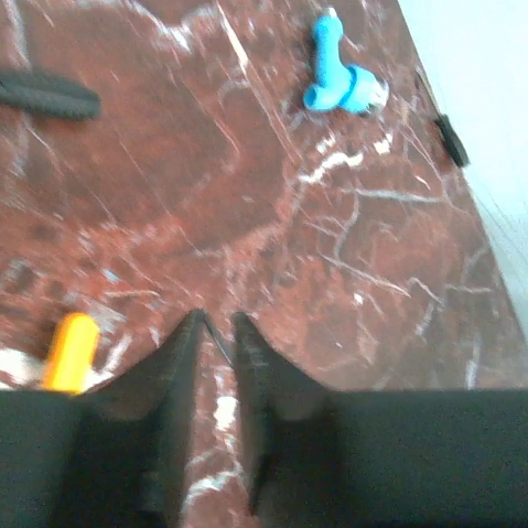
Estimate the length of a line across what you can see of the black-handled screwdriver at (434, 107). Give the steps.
True size ≈ 13.6 cm
Edge pixels: (416, 72), (463, 165)
Apparent size = √((463 − 416)² + (165 − 72)²) = 104 px
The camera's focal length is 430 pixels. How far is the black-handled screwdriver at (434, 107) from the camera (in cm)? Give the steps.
Distance from the camera = focal length × true size ÷ apparent size = 430 × 13.6 ÷ 104 = 56.2 cm
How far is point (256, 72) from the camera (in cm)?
33.9
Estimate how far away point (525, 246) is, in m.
0.638
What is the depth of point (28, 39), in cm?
22.1
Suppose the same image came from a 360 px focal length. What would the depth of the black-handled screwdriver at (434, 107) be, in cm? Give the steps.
Distance from the camera = focal length × true size ÷ apparent size = 360 × 13.6 ÷ 104 = 47.1 cm
